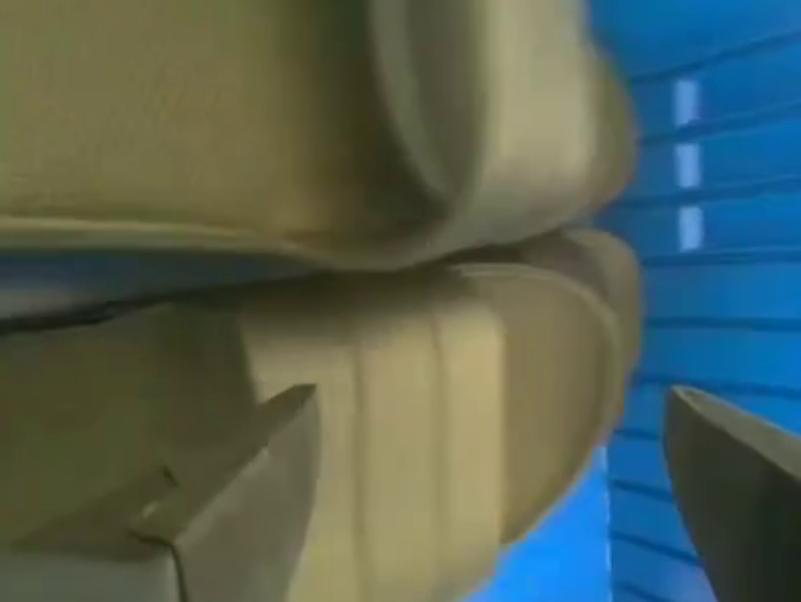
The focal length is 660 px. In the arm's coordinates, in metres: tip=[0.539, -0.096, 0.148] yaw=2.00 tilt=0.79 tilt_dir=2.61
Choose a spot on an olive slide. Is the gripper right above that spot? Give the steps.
Olive slide: pixel (392, 427)
Spot straight below the gripper: (316, 413)
Offset right in the image ≈ 0.023 m
Offset up in the image ≈ -0.005 m
Image right, in the arm's axes = (cos(yaw), sin(yaw)) = (cos(2.00), sin(2.00)) = (-0.416, 0.909)
Image up, in the arm's axes = (-sin(yaw), cos(yaw)) = (-0.909, -0.416)
Move = offset right · image right + offset up · image up = 0.023 · (-0.416, 0.909) + (-0.005) · (-0.909, -0.416) = (-0.005, 0.023) m
Target = tip + move = (0.539, -0.096) + (-0.005, 0.023) = (0.534, -0.073) m
Length of the move = √((-0.005)² + 0.023²) = 0.024 m
Lined up (within 0.02 m)? 0.024 ≥ 0.02, so no
